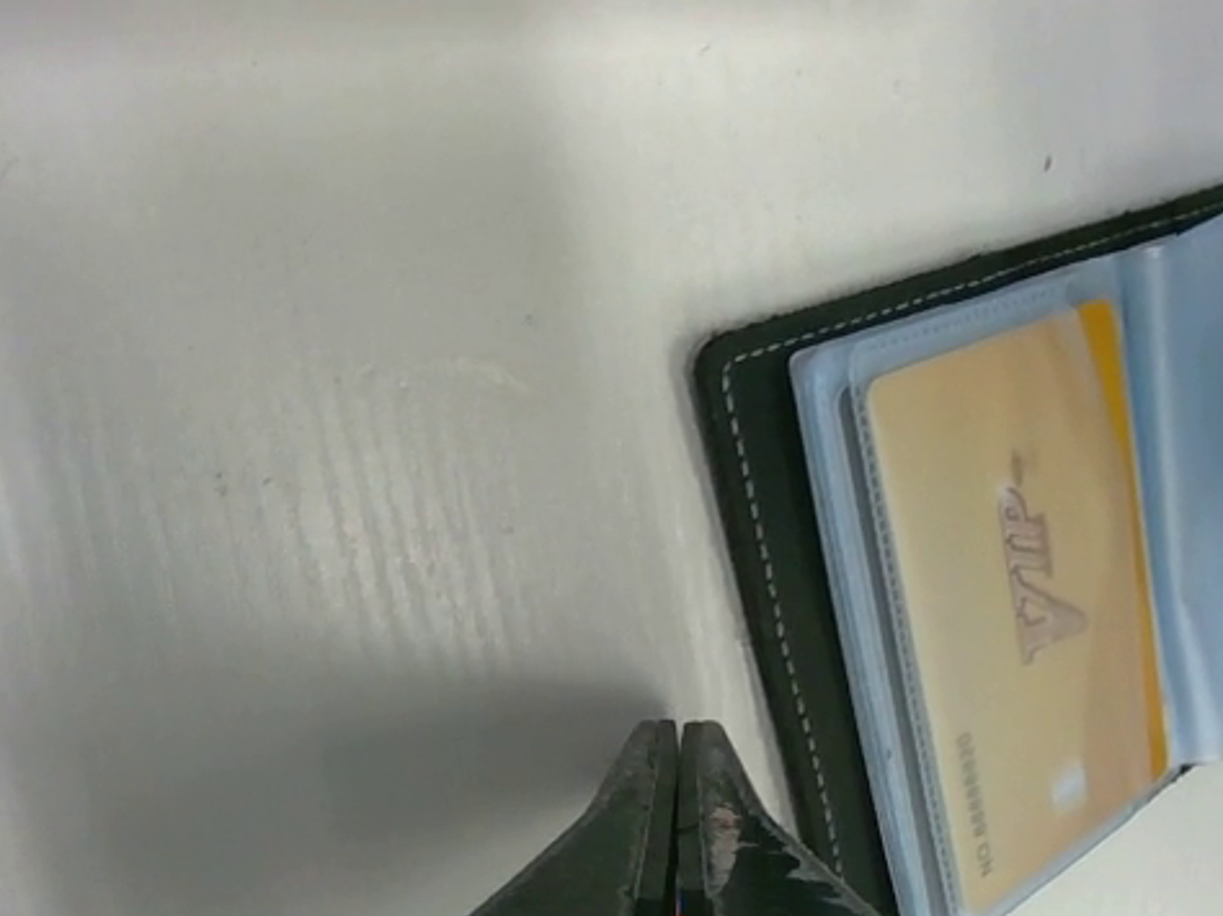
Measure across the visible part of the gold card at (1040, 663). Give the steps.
True size ~ 8.4 cm
Edges: (985, 341), (1071, 845)
Size in pixels = sqrt((1071 - 985)**2 + (845 - 341)**2) = 511 px
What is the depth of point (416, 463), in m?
0.130
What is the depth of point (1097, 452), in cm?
18.0
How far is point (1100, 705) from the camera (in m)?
0.186
